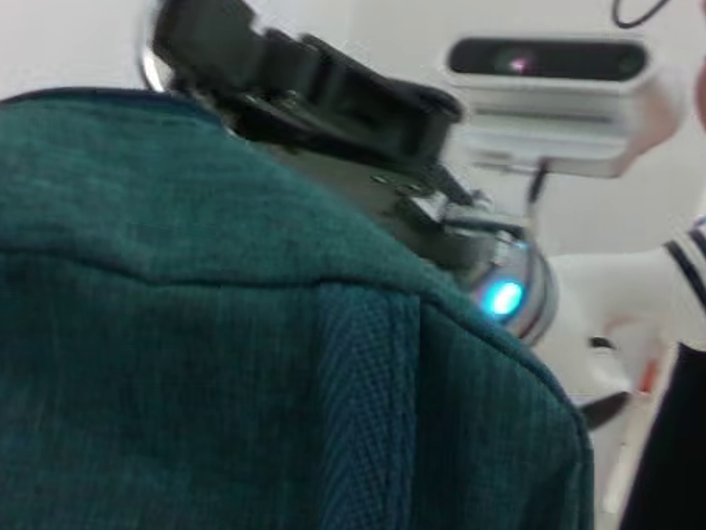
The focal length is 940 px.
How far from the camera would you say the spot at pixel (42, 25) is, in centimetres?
72.8
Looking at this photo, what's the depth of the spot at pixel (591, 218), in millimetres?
1588
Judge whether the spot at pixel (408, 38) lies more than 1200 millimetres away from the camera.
yes
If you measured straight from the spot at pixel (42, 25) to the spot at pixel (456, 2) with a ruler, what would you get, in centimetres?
96.8
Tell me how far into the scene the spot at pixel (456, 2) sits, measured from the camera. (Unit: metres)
1.573
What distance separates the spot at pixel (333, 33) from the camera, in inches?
59.1
